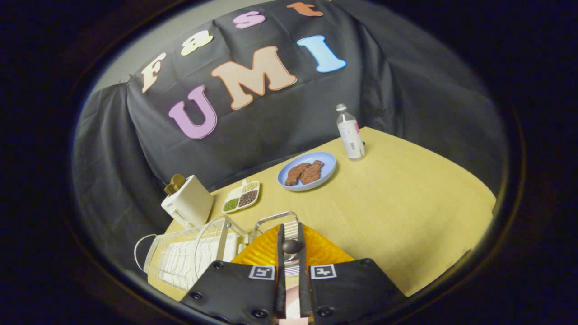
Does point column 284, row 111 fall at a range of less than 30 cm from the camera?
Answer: no
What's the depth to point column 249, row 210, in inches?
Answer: 17.9
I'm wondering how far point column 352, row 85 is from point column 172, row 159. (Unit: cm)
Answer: 120.5
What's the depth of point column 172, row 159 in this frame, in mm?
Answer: 748
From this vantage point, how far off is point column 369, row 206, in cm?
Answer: 28.0
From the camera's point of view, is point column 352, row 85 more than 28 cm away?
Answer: yes
